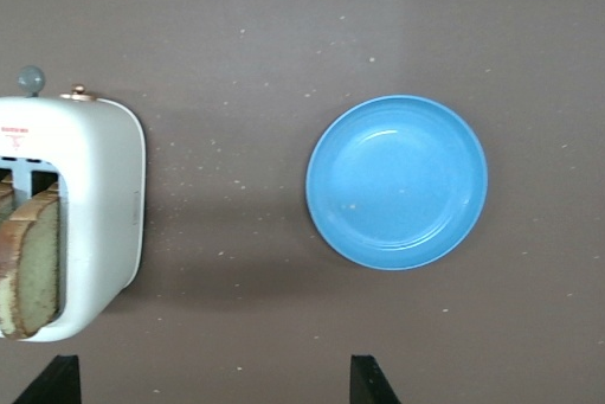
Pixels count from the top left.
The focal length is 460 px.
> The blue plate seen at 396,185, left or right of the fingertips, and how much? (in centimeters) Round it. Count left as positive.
-18
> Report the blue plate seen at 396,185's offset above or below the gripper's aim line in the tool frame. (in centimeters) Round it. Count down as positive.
-4
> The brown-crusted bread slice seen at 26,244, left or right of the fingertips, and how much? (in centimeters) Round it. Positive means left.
+15
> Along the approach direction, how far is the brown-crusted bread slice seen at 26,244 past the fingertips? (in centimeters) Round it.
18
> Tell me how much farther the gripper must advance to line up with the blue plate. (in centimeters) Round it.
37
